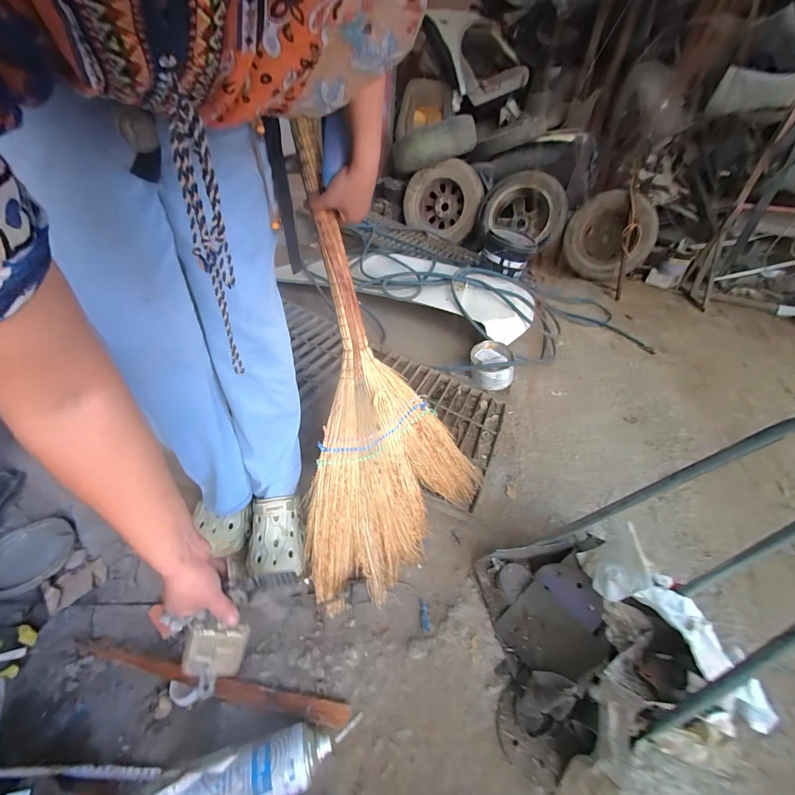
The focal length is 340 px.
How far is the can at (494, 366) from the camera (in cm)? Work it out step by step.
Endpoints: (492, 340), (492, 391)
True size ≈ 18.6 cm
Size in pixels = 391 - 340 = 51 px
Depth = focal length · true size / size in pixels = 340 · 18.6 / 51 = 124.0 cm
